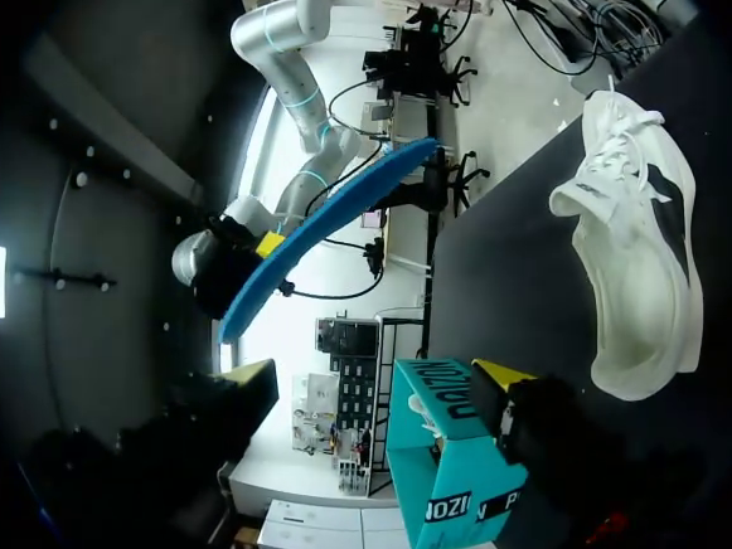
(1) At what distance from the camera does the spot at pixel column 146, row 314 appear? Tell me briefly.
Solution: 2.22 m.
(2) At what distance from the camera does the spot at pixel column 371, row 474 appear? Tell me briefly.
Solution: 2.76 m.
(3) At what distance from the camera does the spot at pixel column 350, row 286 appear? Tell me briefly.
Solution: 3.10 m.
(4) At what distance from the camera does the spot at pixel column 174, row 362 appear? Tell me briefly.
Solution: 2.63 m.
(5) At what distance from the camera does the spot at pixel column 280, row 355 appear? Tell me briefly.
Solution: 3.01 m.
